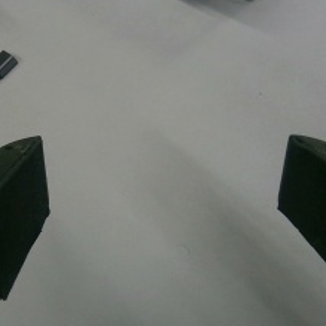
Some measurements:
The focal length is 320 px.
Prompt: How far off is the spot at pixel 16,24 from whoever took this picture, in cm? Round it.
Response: 24 centimeters.

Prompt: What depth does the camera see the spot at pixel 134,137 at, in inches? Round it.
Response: 7 inches.

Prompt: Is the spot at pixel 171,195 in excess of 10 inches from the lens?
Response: No.

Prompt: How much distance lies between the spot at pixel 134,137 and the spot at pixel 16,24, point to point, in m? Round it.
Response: 0.15 meters.

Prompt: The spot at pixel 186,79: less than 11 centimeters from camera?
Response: No.

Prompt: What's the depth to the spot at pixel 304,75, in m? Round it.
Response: 0.17 meters.

